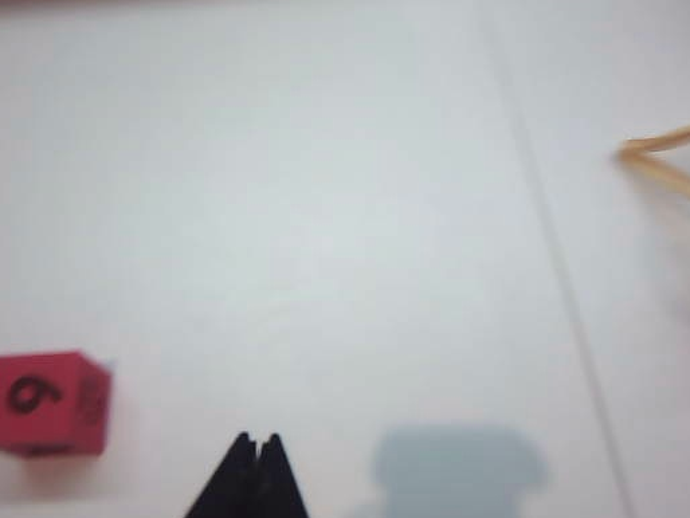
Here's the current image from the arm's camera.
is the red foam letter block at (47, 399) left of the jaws Yes.
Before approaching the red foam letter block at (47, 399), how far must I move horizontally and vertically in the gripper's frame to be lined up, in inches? left by 5.7, down by 7.0
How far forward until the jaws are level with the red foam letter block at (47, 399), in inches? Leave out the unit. 6.8
